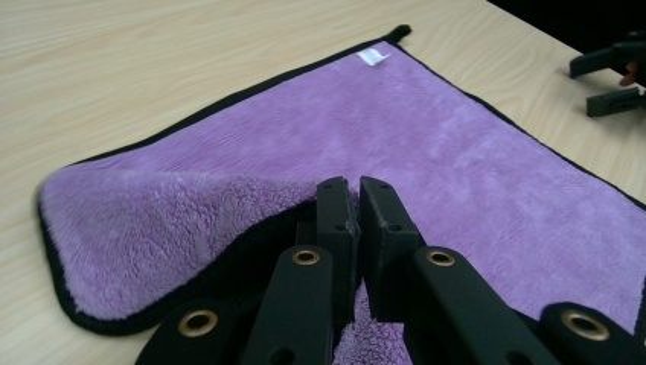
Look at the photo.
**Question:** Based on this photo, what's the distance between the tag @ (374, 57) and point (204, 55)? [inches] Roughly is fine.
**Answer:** 6 inches

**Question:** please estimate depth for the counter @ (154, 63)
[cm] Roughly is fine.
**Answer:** 26 centimetres

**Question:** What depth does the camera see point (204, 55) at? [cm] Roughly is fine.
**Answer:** 28 centimetres

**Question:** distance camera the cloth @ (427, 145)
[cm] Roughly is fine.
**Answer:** 27 centimetres

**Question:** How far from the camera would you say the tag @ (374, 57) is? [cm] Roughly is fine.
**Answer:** 33 centimetres

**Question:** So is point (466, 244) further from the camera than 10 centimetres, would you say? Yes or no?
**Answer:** Yes

